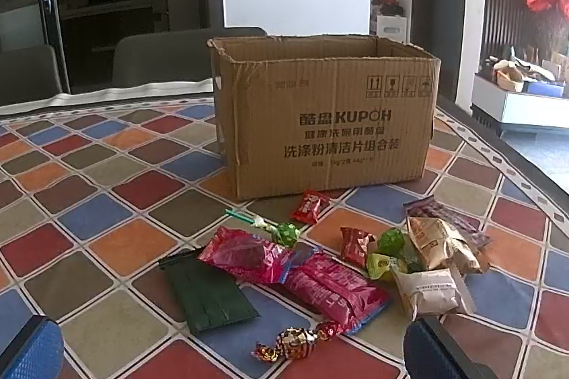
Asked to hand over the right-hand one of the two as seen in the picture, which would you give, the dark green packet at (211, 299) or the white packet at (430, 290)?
the white packet
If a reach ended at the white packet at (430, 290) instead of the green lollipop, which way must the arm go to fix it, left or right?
left
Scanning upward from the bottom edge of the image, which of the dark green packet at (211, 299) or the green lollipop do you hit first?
the dark green packet
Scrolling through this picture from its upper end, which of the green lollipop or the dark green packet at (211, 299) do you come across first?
the green lollipop
